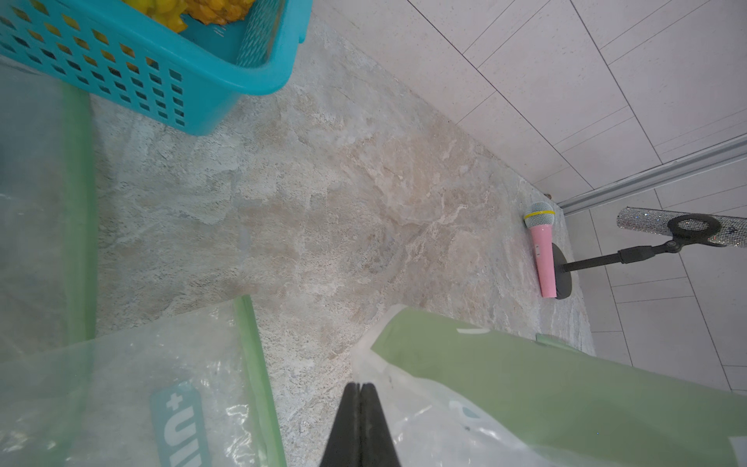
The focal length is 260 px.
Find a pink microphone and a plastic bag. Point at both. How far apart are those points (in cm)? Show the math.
Pink microphone: at (540, 216), depth ≈ 50.6 cm
Plastic bag: at (154, 394), depth ≈ 15.1 cm
Difference across the image ≈ 48.7 cm
Depth difference = 50.6 - 15.1 = 35.5 cm
Total distance = √(difference across the image² + depth difference²) = √(48.7² + 35.5²) = 60.3 cm
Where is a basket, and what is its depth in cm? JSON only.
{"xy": [89, 33], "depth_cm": 12.1}
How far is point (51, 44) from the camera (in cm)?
13.3
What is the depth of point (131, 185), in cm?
17.8
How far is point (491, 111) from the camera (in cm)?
48.5
